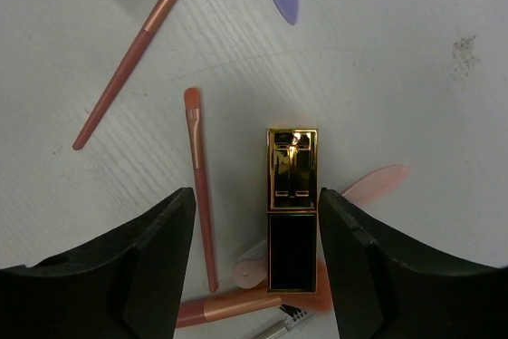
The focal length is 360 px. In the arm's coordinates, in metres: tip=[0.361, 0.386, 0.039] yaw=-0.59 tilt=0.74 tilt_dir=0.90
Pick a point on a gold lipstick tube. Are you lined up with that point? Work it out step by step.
Gold lipstick tube: pixel (292, 222)
Spot straight below the gripper: (251, 178)
Gap right in the image: about 0.017 m
Gap up in the image: about -0.015 m
Image right, in the arm's axes = (cos(yaw), sin(yaw)) = (cos(-0.59), sin(-0.59)) = (0.831, -0.556)
Image up, in the arm's axes = (-sin(yaw), cos(yaw)) = (0.556, 0.831)
Move = gap right * image right + gap up * image up = 0.017 * (0.831, -0.556) + (-0.015) * (0.556, 0.831) = (0.006, -0.022) m
Target = tip + move = (0.361, 0.386) + (0.006, -0.022) = (0.367, 0.364) m
Length of the move = sqrt(0.006^2 + (-0.022)^2) = 0.023 m
Lined up (within 0.02 m)? 0.023 >= 0.02, so no
